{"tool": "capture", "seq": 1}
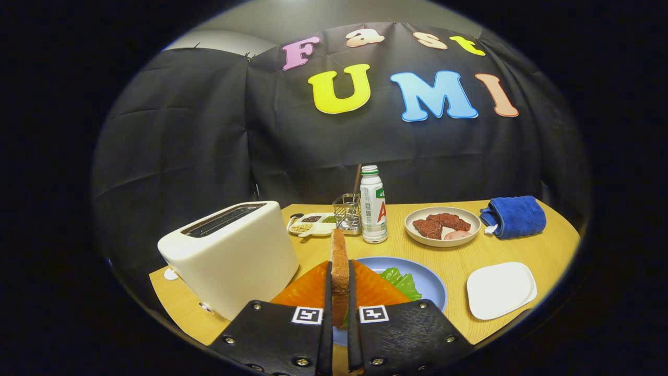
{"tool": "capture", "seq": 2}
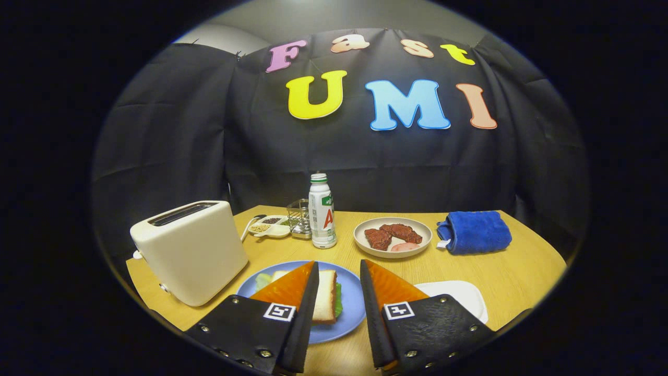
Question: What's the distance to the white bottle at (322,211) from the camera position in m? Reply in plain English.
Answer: I'd say 0.387 metres.

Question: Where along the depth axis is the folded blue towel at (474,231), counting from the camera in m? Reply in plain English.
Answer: Around 0.268 metres.

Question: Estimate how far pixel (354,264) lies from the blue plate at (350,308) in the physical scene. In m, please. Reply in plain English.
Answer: Approximately 0.143 metres.

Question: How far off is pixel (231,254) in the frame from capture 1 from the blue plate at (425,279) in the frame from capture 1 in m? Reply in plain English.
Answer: 0.271 metres or so.

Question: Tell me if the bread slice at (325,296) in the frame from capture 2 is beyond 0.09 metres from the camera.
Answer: Yes

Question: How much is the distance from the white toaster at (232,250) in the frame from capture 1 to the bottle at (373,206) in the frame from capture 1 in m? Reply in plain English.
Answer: 0.296 metres or so.

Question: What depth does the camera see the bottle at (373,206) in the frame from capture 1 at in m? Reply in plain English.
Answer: Around 0.368 metres.

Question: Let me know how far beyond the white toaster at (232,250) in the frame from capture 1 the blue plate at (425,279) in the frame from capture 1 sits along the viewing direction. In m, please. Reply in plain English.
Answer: The blue plate at (425,279) in the frame from capture 1 is 0.045 metres farther back.

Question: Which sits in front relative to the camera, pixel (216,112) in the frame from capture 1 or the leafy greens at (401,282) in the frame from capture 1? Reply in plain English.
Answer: The closer one is the leafy greens at (401,282) in the frame from capture 1.

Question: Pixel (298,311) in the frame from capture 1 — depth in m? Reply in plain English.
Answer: Maybe 0.059 metres.

